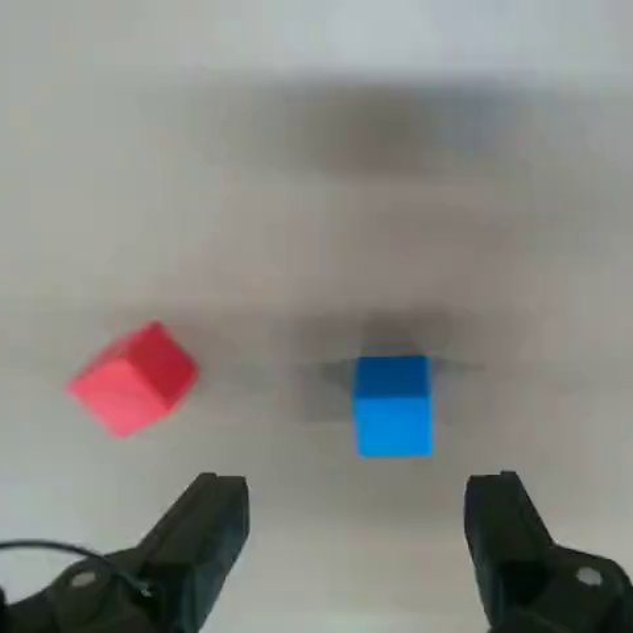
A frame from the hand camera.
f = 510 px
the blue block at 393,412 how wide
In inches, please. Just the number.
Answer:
1.4
